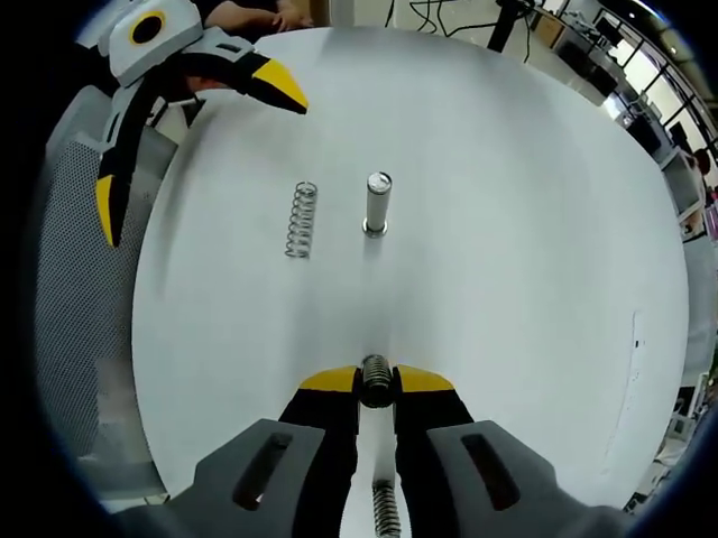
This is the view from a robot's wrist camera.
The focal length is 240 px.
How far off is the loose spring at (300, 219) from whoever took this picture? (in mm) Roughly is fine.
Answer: 159 mm
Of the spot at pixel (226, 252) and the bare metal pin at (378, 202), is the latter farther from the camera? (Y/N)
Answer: N
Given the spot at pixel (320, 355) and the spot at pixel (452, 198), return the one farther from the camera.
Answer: the spot at pixel (452, 198)
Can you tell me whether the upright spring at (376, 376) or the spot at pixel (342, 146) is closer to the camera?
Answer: the upright spring at (376, 376)
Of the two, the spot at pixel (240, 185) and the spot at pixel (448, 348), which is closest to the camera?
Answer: the spot at pixel (448, 348)
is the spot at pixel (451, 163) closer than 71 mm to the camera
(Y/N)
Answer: N
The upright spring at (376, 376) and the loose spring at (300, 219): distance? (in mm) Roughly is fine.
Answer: 113 mm
